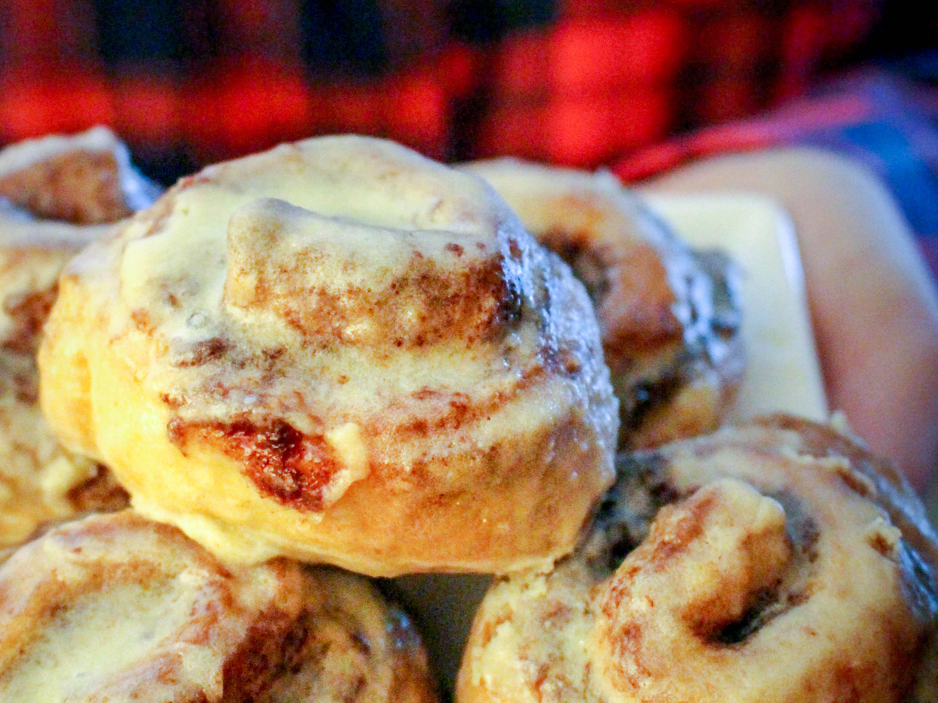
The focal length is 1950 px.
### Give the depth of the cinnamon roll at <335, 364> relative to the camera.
Close to 279 millimeters.

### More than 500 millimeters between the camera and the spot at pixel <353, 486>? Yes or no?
No.

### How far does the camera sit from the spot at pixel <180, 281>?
It's 287 millimeters away.

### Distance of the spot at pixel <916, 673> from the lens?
It's 294 millimeters away.

